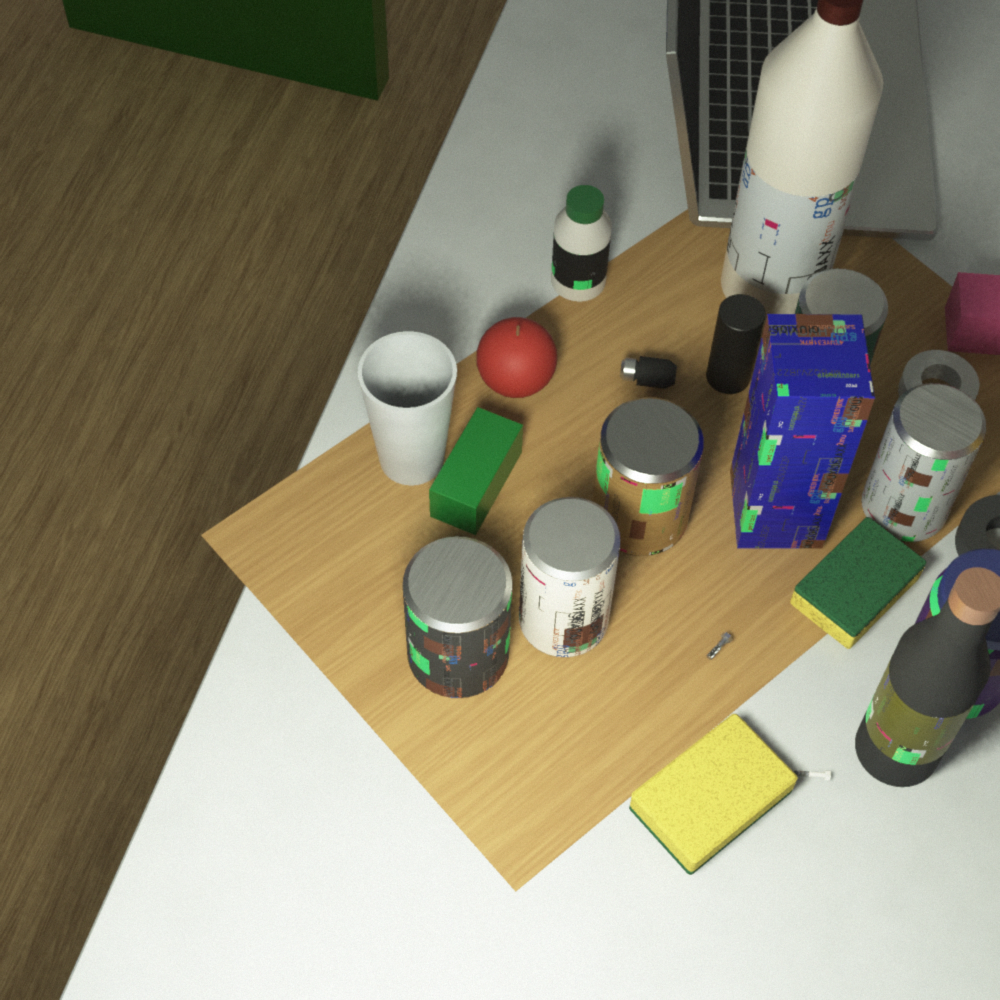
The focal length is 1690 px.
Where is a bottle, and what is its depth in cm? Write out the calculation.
Position in the image: (802, 157)
Edges: (746, 147), (859, 170)
Size in pixels = √((859 - 746)² + (170 - 147)²) = 115 px
True size ≈ 8.6 cm
Distance = focal length × true size / size in pixels = 1690 × 8.6 / 115 = 126.4 cm
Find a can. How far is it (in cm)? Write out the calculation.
Position in the image: (457, 616)
Edges: (405, 618), (510, 618)
Size in pixels = 510 - 405 = 105 px
True size ≈ 7.1 cm
Distance = focal length × true size / size in pixels = 1690 × 7.1 / 105 = 114.3 cm
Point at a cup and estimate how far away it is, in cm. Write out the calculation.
Position in the image: (408, 384)
Edges: (369, 418), (452, 397)
Size in pixels = √((452 - 369)² + (418 - 397)²) = 86 px
True size ≈ 6.4 cm
Distance = focal length × true size / size in pixels = 1690 × 6.4 / 86 = 125.8 cm
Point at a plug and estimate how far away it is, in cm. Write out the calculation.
Position in the image: (649, 371)
Edges: (621, 368), (675, 375)
Size in pixels = √((675 - 621)² + (375 - 368)²) = 54 px
True size ≈ 4.3 cm
Distance = focal length × true size / size in pixels = 1690 × 4.3 / 54 = 134.6 cm
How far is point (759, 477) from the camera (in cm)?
119.6
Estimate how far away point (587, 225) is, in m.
1.338
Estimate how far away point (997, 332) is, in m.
1.358
